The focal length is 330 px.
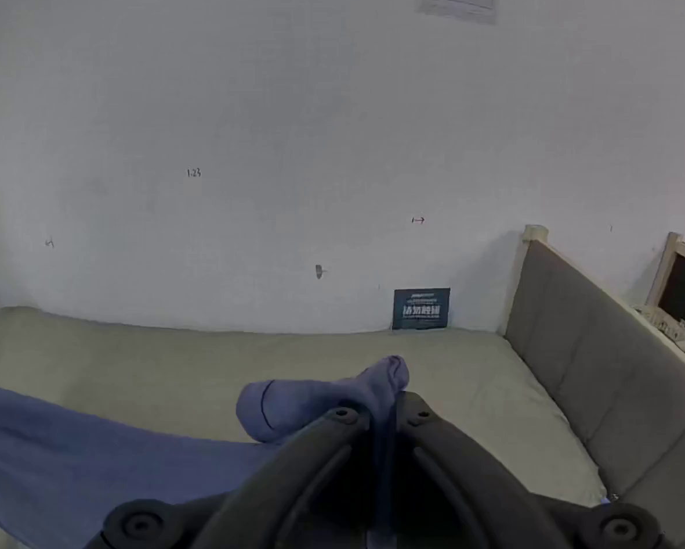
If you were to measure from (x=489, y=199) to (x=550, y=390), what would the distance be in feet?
1.77

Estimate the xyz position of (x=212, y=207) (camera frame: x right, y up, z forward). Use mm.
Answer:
(-353, 174, 838)

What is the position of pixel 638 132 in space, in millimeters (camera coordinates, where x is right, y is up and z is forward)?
(990, 472, 730)

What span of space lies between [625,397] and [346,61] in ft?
3.08

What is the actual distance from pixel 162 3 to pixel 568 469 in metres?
1.41

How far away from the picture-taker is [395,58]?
2.237 ft

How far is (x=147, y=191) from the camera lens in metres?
0.81

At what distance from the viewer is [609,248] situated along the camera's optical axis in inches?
36.57

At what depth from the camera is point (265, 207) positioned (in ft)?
2.77

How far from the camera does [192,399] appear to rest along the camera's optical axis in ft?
2.32

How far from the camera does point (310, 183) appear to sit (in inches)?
32.33

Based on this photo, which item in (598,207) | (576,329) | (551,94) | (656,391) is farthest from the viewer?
(598,207)

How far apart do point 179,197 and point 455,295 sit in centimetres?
85.4

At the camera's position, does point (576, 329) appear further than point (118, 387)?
No

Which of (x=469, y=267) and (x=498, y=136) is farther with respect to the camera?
(x=469, y=267)

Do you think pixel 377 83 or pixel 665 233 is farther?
pixel 665 233

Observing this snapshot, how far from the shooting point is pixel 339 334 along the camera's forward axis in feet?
3.17

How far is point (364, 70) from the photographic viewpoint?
696 mm

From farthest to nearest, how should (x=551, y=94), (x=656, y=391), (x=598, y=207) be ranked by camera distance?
(x=598, y=207)
(x=551, y=94)
(x=656, y=391)

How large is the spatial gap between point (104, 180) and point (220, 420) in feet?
2.38

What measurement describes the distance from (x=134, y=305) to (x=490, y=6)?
1367 mm

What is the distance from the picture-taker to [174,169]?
0.79 m

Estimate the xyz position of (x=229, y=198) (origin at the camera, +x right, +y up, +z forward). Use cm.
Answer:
(-30.3, 19.5, 83.0)
